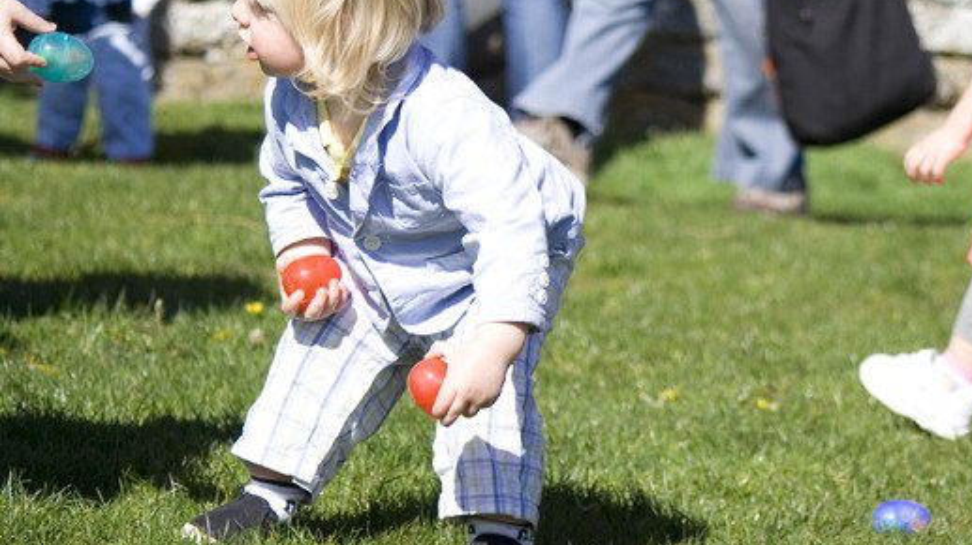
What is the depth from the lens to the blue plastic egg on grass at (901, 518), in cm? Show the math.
Edge pixels: (871, 515), (931, 517)
True size parallel to the image plane ≈ 11.5 cm
Size in pixels = √((931 − 871)² + (517 − 515)²) = 60 px
Focal length ≈ 3650 px
Distance = focal length × true size / size in pixels = 3650 × 11.5 / 60 = 699.6 cm
